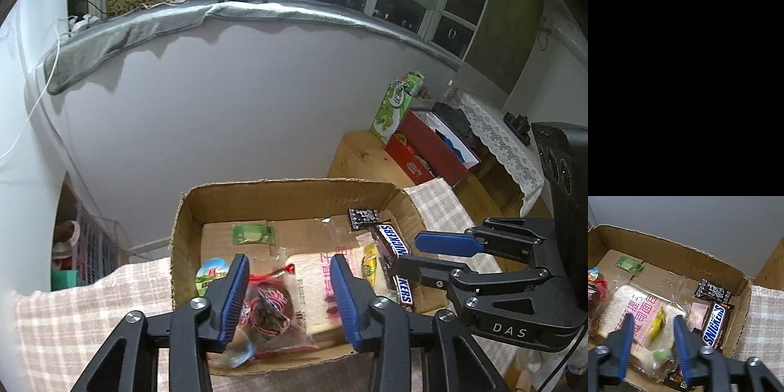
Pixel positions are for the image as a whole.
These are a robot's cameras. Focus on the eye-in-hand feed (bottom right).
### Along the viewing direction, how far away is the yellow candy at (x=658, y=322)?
about 184 mm

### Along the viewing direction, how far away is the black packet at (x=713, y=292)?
about 230 mm

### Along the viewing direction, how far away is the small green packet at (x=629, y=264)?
about 253 mm

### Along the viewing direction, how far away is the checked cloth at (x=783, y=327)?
about 229 mm

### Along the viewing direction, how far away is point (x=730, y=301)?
about 236 mm

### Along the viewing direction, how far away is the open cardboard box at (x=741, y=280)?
about 204 mm

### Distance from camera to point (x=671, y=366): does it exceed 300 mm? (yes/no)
no

